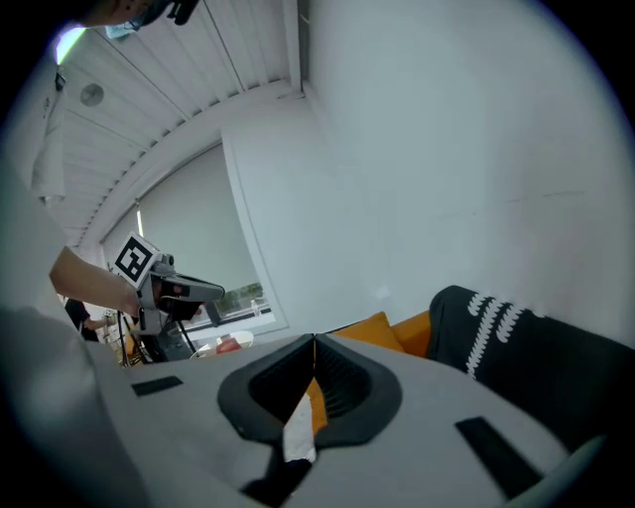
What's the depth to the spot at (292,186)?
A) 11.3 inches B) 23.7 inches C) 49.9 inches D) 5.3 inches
C

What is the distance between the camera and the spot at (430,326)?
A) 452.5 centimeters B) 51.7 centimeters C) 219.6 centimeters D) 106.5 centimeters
B

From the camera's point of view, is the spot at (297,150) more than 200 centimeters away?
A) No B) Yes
A

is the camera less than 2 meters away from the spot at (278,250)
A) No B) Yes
B

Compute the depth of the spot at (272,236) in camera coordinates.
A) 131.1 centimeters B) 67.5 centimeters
A

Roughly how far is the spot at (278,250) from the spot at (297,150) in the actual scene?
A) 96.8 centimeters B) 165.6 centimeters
A

